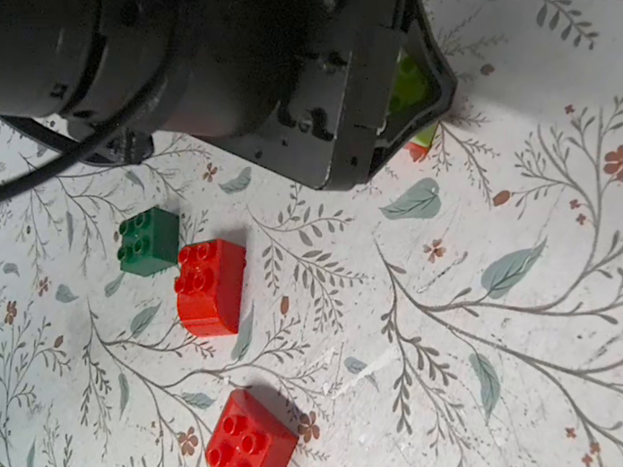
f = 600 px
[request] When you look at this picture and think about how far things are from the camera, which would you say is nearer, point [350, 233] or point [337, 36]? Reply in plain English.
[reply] For point [350, 233] versus point [337, 36], closer to the camera is point [337, 36].
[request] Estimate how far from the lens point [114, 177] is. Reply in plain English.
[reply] The camera's distance to point [114, 177] comes out to 0.477 m.
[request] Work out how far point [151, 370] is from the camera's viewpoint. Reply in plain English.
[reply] From where the picture was taken, point [151, 370] is about 0.388 m away.
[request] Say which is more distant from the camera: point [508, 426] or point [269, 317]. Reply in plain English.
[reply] Of point [508, 426] and point [269, 317], the one sitting further away is point [269, 317].
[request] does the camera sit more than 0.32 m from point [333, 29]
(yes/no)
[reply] no
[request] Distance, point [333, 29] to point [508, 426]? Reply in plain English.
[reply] From point [333, 29] to point [508, 426] it is 0.153 m.
